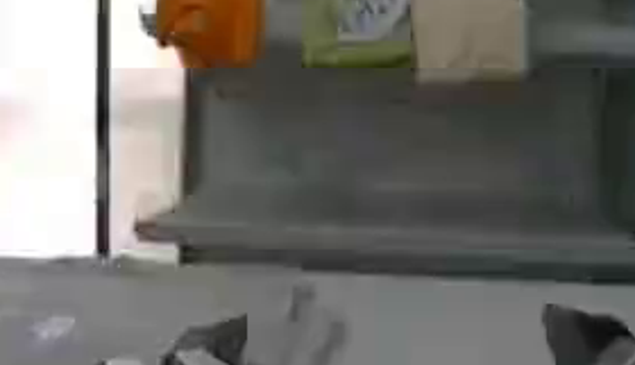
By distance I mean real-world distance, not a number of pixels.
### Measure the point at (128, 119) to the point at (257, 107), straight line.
45 cm.

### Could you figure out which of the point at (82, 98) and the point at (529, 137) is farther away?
The point at (82, 98).

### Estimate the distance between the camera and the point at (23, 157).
206 cm.

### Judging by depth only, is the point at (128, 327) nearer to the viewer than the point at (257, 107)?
Yes.

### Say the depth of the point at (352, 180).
168 cm.

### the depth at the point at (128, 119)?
197 cm.

